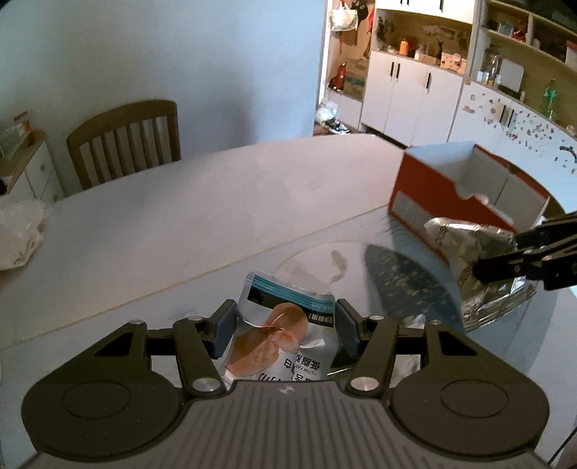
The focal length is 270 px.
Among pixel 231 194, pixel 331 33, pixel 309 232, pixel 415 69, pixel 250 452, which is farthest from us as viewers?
pixel 331 33

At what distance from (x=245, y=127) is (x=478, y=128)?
5.468 ft

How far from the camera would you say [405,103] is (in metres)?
2.003

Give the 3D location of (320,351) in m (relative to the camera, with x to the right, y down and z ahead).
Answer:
(0.018, 0.057, 0.127)

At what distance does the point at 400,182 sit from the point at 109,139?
0.976 m

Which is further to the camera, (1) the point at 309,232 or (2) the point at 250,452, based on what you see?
(1) the point at 309,232

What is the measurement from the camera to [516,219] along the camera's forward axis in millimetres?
406

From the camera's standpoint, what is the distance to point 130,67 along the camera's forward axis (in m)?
0.727

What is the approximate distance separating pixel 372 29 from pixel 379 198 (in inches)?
105.84

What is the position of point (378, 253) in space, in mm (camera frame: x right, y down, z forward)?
(122, 18, 340)

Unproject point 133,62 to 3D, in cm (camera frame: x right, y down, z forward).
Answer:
(-55.8, -65.4, 72.0)

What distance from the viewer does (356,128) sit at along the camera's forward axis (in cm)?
265.1

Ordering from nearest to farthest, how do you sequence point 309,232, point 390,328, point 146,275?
point 390,328
point 146,275
point 309,232

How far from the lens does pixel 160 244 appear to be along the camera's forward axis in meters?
0.325

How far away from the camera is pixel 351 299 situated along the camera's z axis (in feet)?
0.943

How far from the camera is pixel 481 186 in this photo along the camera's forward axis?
0.459 m

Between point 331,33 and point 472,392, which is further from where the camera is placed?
point 331,33

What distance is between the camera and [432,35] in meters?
1.701

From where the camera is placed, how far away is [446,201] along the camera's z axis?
304 mm

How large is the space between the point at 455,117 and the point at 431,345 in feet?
7.286

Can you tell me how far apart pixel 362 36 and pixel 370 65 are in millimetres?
473

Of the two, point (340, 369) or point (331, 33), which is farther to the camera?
point (331, 33)

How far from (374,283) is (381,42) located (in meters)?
2.862
